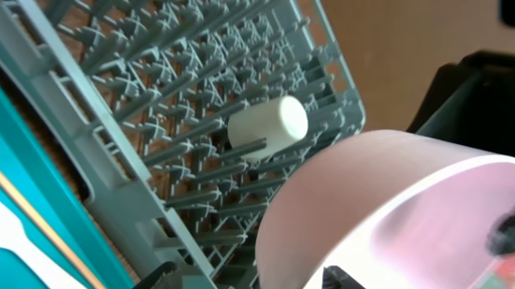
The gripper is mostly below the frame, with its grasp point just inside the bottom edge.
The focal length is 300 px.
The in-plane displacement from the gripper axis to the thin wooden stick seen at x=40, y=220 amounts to 17.7 centimeters to the left and 7.7 centimeters down.
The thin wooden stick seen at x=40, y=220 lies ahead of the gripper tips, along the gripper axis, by 13.6 centimeters.
